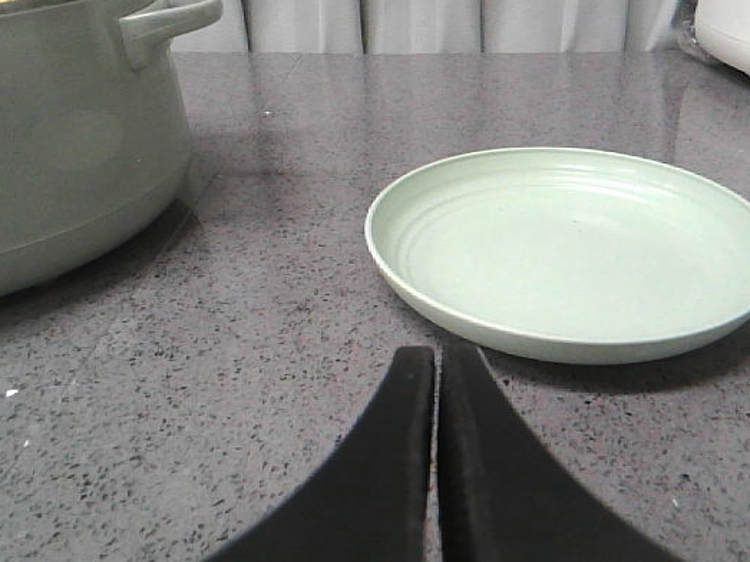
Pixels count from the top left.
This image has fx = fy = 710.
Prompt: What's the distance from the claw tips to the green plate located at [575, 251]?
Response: 256 millimetres

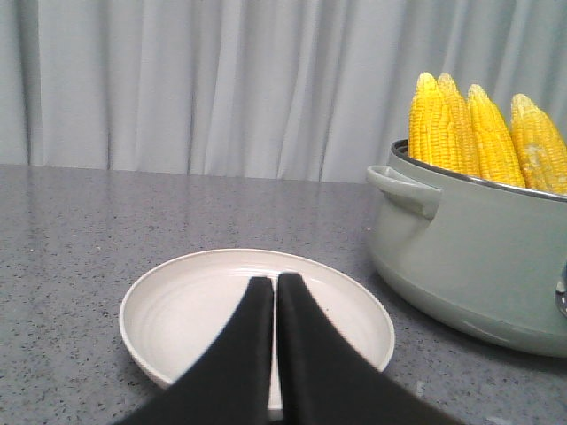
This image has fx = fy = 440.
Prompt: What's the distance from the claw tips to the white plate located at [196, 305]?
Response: 249 millimetres

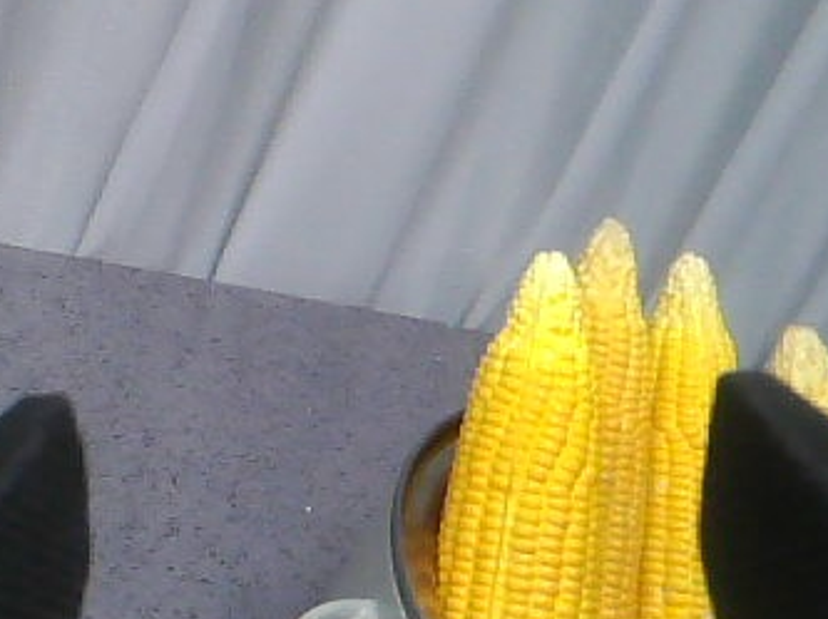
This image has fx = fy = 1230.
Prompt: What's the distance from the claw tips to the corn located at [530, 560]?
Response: 249 millimetres

